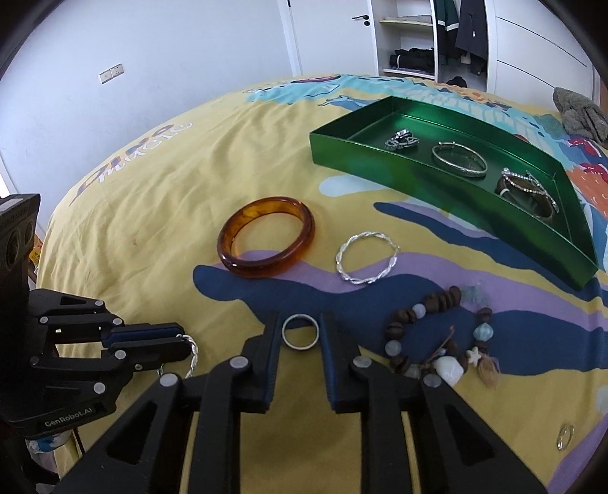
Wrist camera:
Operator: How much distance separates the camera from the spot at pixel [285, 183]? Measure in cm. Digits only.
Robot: 21.2
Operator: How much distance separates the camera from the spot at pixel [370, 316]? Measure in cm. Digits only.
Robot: 11.6
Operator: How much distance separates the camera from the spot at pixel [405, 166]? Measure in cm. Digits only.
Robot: 16.1
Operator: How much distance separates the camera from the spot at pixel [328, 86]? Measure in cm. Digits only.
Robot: 50.8
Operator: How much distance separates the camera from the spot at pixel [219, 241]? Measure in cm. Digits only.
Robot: 17.1
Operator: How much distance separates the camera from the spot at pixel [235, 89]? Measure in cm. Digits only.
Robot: 159.2
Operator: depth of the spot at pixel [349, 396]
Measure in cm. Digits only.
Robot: 6.4
